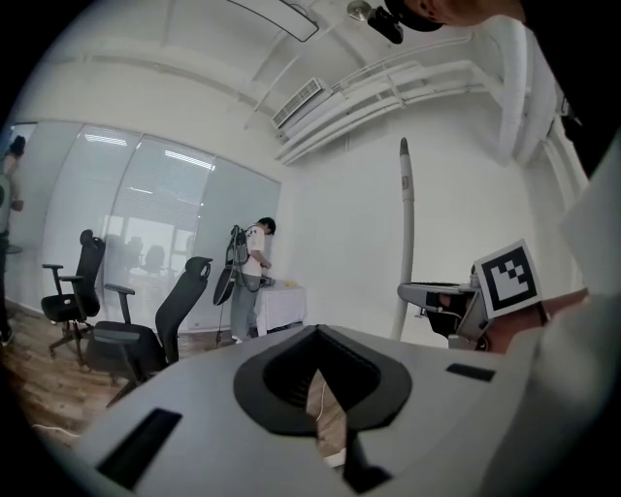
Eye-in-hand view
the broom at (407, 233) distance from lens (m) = 0.22
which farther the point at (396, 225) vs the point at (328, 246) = point at (328, 246)
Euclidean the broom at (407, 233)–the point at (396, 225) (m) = 1.16
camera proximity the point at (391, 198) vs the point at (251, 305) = point at (391, 198)
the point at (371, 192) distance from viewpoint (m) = 1.42
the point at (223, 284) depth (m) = 1.35
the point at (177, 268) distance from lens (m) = 1.37
